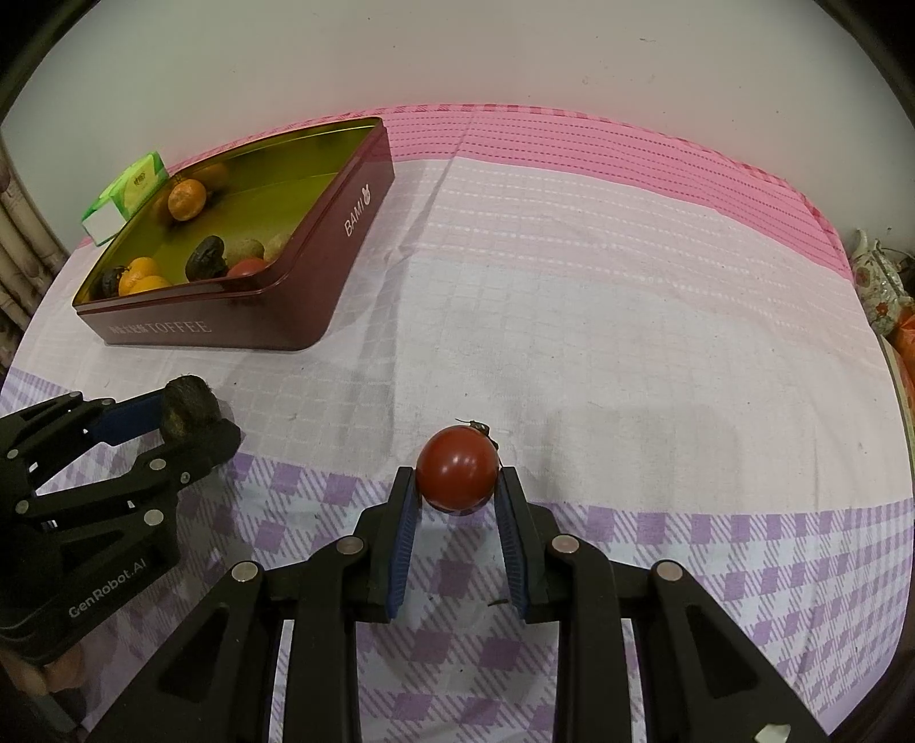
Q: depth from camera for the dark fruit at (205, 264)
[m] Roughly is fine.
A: About 0.18 m from the camera.
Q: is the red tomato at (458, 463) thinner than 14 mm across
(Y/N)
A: N
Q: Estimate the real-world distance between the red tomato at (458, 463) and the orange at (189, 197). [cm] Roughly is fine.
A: They're about 34 cm apart.
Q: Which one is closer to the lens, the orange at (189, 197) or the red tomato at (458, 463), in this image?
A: The closer one is the red tomato.
